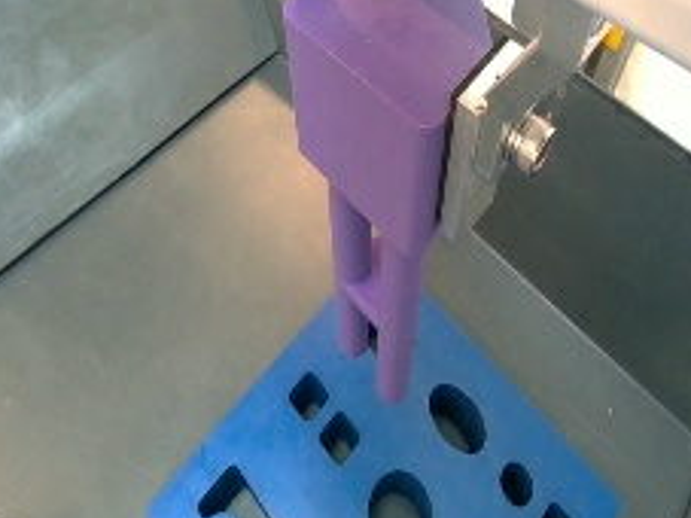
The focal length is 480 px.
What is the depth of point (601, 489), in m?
0.33
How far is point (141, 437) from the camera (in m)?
0.39
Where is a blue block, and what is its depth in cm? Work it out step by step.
Pixel: (506, 513)
Endpoints: (187, 463), (585, 463)
Span in the image = 585 − 187 = 398 px
Real span ≈ 28.2 cm
Depth = focal length × real span ÷ span in the image = 480 × 28.2 ÷ 398 = 34.0 cm
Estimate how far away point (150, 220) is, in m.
0.48
